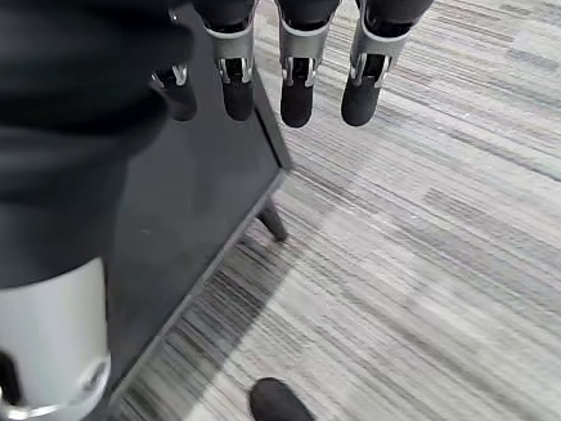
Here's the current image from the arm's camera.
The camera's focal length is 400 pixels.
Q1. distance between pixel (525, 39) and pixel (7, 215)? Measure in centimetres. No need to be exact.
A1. 88

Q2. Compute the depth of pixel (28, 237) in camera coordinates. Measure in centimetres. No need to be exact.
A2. 7

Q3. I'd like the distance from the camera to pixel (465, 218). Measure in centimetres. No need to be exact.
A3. 63

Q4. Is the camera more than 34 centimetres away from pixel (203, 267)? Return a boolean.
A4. True

